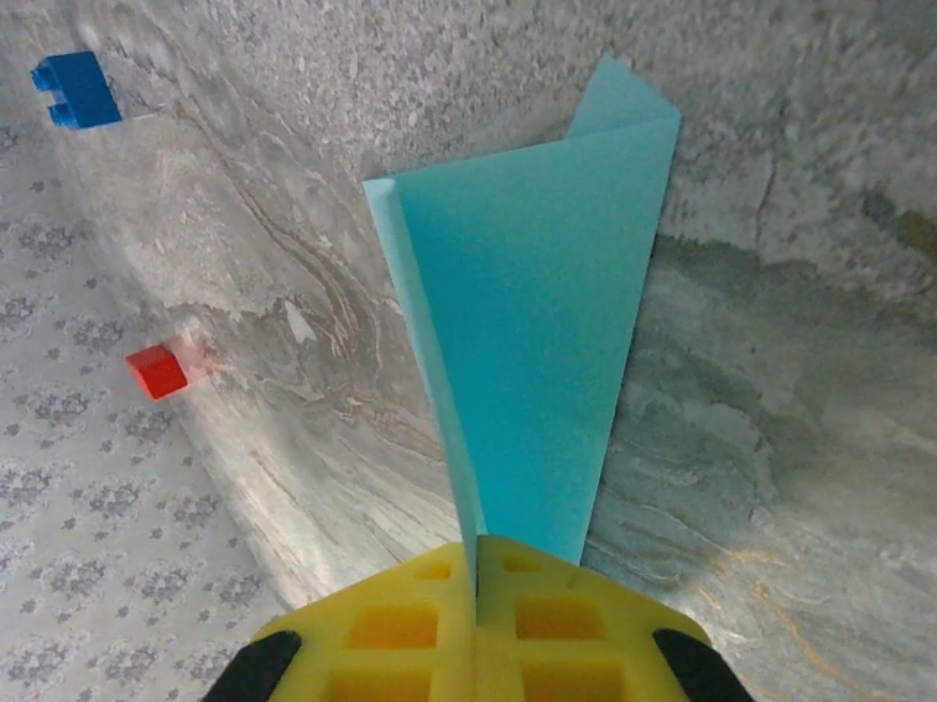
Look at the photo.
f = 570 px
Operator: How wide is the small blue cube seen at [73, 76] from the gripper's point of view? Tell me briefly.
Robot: roughly 2.7 cm
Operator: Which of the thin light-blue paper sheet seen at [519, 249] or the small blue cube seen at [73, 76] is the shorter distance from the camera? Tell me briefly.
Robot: That would be the thin light-blue paper sheet.
